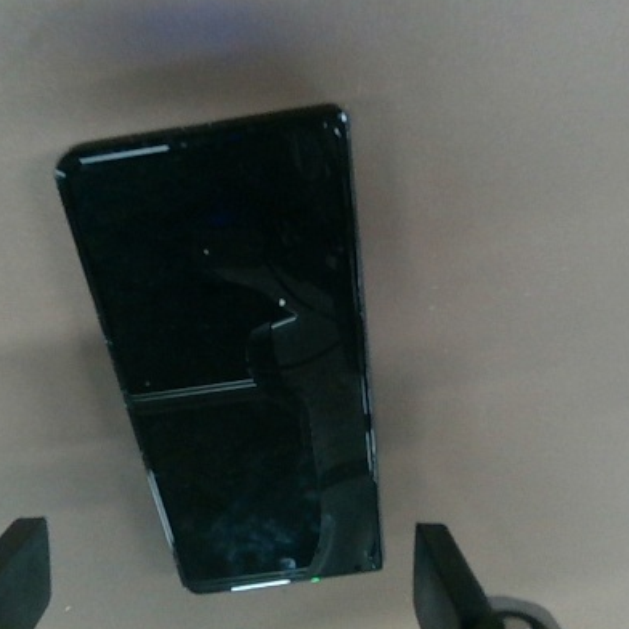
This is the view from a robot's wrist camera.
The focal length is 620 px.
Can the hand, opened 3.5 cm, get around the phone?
no
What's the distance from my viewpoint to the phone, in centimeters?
about 16.7 cm
